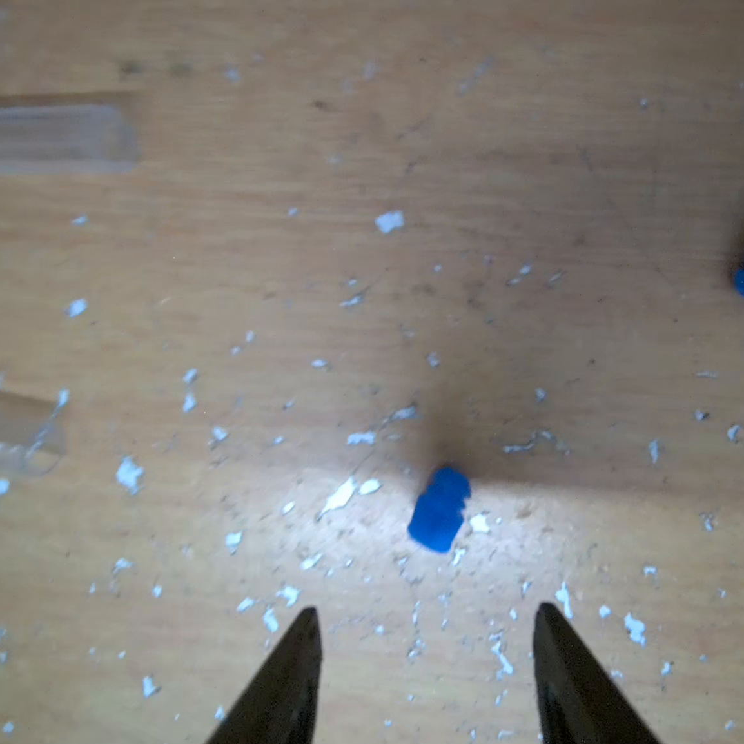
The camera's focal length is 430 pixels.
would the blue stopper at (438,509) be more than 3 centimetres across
Nope
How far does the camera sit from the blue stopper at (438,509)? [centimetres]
12.8
